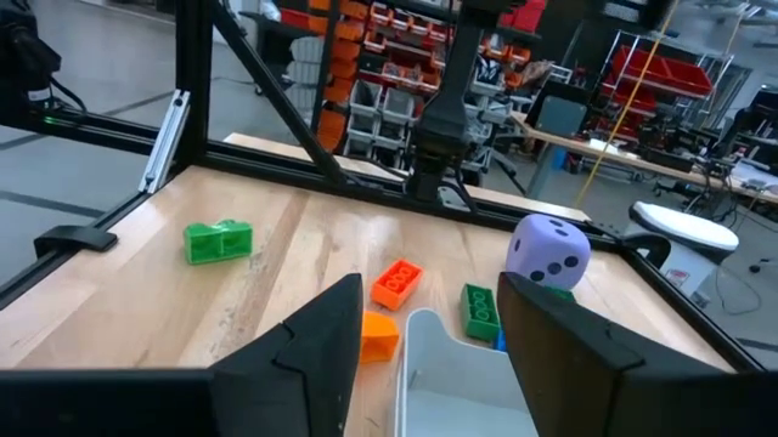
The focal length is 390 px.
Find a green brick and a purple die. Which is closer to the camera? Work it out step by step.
Green brick: pixel (220, 242), depth ≈ 40.0 cm
Purple die: pixel (550, 250), depth ≈ 47.9 cm
Comparison: 40.0 < 47.9
Answer: green brick
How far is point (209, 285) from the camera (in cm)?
37.2
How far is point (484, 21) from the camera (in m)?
0.510
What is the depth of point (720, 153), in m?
2.632
